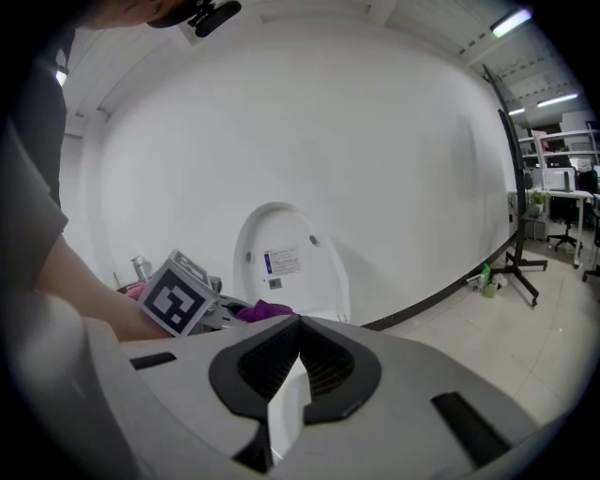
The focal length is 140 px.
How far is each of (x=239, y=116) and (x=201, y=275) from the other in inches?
31.30

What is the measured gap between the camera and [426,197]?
72.3 centimetres

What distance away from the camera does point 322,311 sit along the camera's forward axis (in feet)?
1.785

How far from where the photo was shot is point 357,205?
2.319ft

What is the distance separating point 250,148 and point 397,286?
1151 millimetres

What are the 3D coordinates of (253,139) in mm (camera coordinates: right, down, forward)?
(-230, -479, 576)

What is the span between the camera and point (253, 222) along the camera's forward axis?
1.728ft

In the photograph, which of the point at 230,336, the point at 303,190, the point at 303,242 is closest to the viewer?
the point at 230,336

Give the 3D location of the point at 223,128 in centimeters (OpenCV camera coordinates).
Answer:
(-38.9, -55.2, 54.8)

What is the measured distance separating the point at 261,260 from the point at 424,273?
3.453ft

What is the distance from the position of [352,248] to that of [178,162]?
3.359 feet

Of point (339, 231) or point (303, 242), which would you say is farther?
point (339, 231)

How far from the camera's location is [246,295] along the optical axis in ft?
1.719

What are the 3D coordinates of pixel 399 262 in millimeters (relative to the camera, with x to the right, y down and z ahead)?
(607, 146, 770)

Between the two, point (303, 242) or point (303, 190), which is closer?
point (303, 242)

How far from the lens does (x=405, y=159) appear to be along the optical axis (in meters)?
0.686

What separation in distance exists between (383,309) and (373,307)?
91mm

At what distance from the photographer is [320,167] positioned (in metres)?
0.658

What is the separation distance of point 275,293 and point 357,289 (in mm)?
499

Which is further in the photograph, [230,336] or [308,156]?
[308,156]

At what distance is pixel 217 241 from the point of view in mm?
585

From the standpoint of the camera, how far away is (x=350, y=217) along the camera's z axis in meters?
0.713

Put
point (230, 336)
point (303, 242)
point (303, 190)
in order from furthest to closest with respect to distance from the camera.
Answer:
1. point (303, 190)
2. point (303, 242)
3. point (230, 336)
